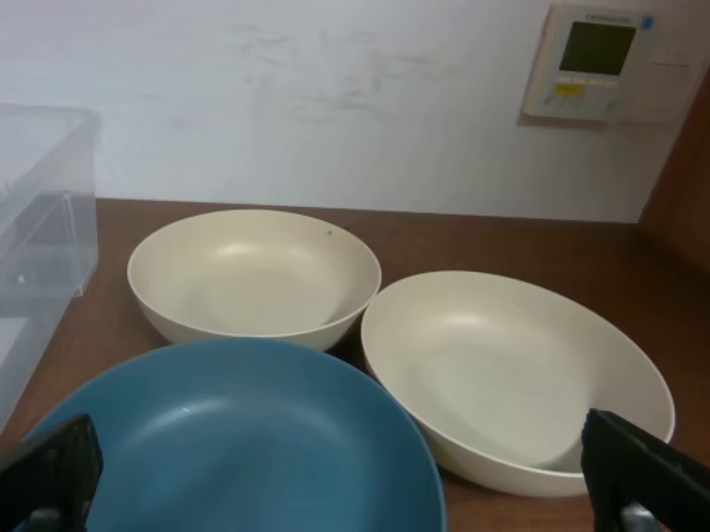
[request] In the photo, compared with the white bowl at [256, 274], is the blue bowl at [256, 438] down or up?
[reply] down
[request] Which sideways direction, as seen in the image, moves the gripper toward the white bowl at [256, 274]?
[reply] left
[request] Which side should the gripper move toward to decrease its distance from the blue bowl at [256, 438]?
[reply] left
[request] To reach the white bowl at [256, 274], which is stationary, would the blue bowl at [256, 438] move closer to the camera or farther from the camera?
[reply] farther
